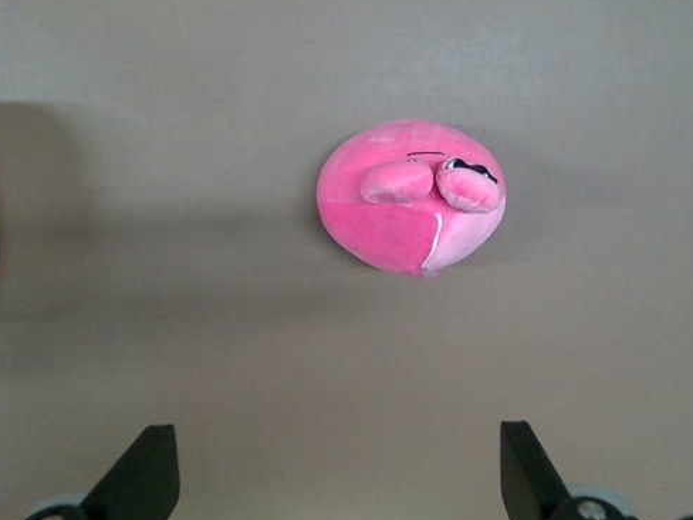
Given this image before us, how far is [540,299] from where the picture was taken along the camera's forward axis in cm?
64.3

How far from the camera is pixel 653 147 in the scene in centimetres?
59.5

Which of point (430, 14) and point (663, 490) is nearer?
point (430, 14)

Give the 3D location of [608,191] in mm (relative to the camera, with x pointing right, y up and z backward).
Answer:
(300, 79, -609)

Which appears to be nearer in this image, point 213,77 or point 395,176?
point 395,176

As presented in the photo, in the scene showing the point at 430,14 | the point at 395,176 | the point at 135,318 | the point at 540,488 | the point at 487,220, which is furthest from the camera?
the point at 135,318

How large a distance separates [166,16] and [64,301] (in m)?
0.35

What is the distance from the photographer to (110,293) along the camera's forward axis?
67.1 cm

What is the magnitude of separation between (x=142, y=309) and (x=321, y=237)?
233mm

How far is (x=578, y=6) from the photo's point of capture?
0.57 metres

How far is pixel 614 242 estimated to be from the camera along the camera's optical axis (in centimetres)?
62.2

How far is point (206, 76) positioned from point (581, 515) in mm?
595

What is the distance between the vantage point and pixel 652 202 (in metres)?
0.61

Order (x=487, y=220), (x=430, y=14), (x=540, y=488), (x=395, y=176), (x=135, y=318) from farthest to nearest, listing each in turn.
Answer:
(x=135, y=318) → (x=430, y=14) → (x=487, y=220) → (x=395, y=176) → (x=540, y=488)

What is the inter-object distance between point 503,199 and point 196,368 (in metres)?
0.42

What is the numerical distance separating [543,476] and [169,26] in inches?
24.10

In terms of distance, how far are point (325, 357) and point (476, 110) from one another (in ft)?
1.11

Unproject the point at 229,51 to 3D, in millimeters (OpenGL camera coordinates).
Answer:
(-128, 229, -599)

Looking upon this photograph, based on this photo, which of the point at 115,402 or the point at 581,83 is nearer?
the point at 581,83

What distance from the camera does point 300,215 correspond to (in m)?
0.64

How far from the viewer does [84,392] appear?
70.4 cm

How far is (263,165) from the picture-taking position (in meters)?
0.63

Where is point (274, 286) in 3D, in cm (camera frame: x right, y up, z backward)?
(-8.4, -3.0, -65.8)
